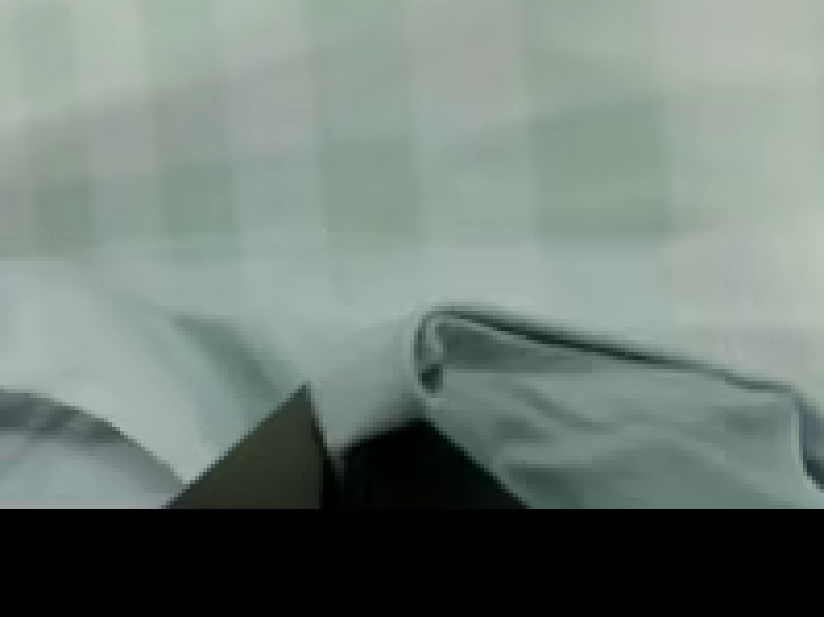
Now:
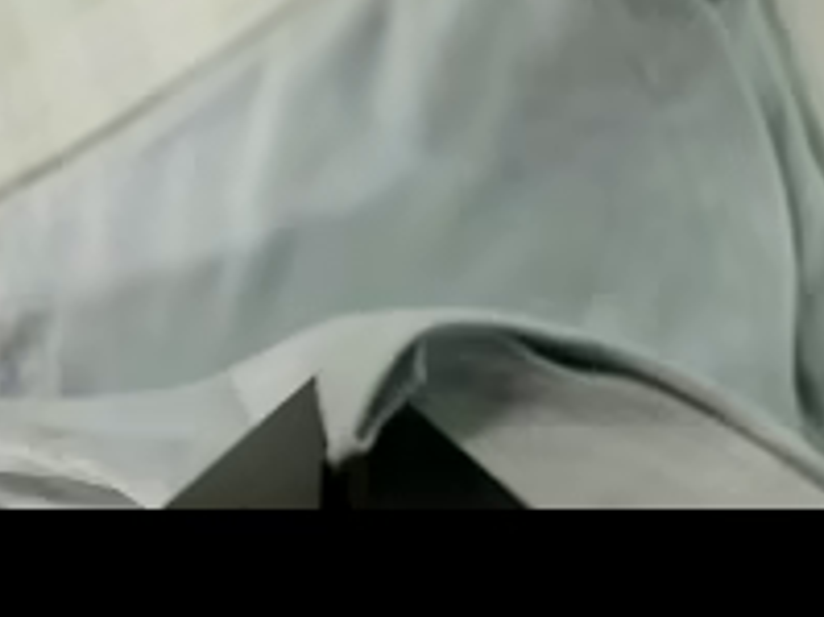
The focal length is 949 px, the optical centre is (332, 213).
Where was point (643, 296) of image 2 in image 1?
out of view
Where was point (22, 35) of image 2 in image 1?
[87, 229]
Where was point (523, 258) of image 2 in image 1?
out of view
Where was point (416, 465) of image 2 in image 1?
on the gripper
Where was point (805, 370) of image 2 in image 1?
out of view
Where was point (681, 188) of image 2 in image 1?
out of view
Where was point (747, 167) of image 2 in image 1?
out of view
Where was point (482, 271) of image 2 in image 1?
out of view
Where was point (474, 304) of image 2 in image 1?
out of view
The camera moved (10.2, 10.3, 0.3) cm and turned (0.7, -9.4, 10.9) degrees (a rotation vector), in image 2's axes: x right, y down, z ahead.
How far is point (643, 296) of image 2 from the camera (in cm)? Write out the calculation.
Match in image 1: out of view, so can't triangulate
Depth ~ 24.3 cm
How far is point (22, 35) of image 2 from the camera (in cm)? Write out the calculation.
Match in image 1: (87, 229)
Lens distortion: small
With the camera's turn undone = (87, 229) rotated by (-0.7, 9.4, -10.9) degrees = (255, 270)
Parallax in y = 270 - 35 = 235 px
Pixels from centre = 270 - 213 = 57 px
Depth = (focal length * move down - pixels from centre * move ahead) / parallax = (949 * 10.3 - 57 * 0.3) / 235 = (9774.7 - 17.1) / 235 = 9757.6 / 235 = 41.5 cm
